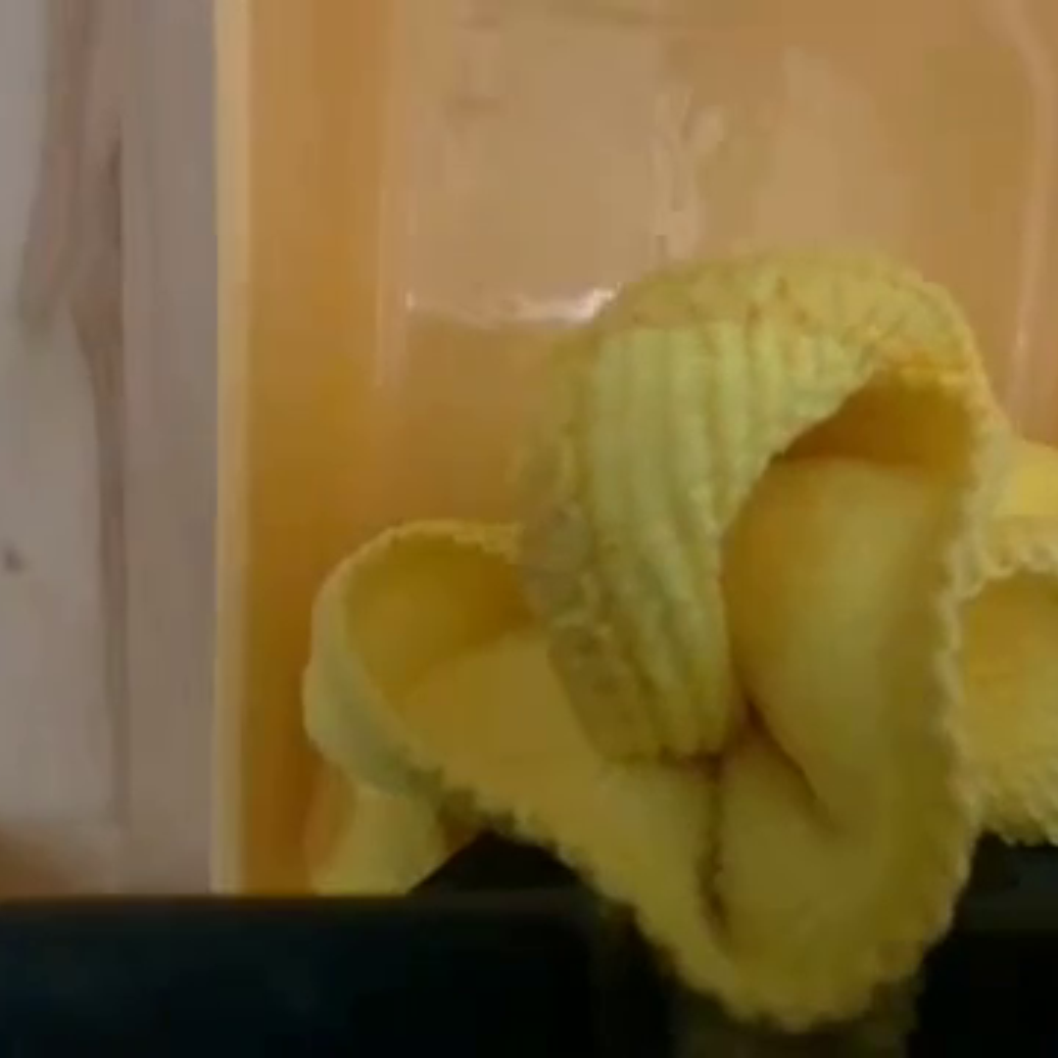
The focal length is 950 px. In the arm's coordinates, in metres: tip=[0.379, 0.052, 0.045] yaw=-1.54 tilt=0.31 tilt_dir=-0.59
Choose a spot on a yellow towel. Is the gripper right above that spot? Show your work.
Yellow towel: at (847, 633)
Where the gripper would land: (676, 630)
Gap right in the picture ≈ -0.004 m
Gap up in the picture ≈ 0.017 m
Picture right, in the arm's axes = (cos(yaw), sin(yaw)) = (cos(-1.54), sin(-1.54)) = (0.031, -1.000)
Picture up, in the arm's axes = (-sin(yaw), cos(yaw)) = (1.000, 0.031)
Move = gap right × picture right + gap up × picture up = -0.004 × (0.031, -1.000) + 0.017 × (1.000, 0.031) = (0.017, 0.005) m
Goal = tip + move = (0.379, 0.052) + (0.017, 0.005) = (0.396, 0.057) m
Length of the move = √(0.017² + 0.005²) = 0.018 m
Lined up (within 0.02 m)? 0.018 < 0.02, so yes
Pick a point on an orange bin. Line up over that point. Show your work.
Orange bin: at (506, 142)
Where the gripper would land: (676, 630)
Gap right in the picture ≈ -0.024 m
Gap up in the picture ≈ 0.071 m
Picture right, in the arm's axes = (cos(yaw), sin(yaw)) = (cos(-1.54), sin(-1.54)) = (0.031, -1.000)
Picture up, in the arm's axes = (-sin(yaw), cos(yaw)) = (1.000, 0.031)
Move = gap right × picture right + gap up × picture up = -0.024 × (0.031, -1.000) + 0.071 × (1.000, 0.031) = (0.070, 0.026) m
Goal = tip + move = (0.379, 0.052) + (0.070, 0.026) = (0.449, 0.078) m
Length of the move = √(0.070² + 0.026²) = 0.075 m
Lined up before the move (within 0.02 m)? 0.075 ≥ 0.02, so no
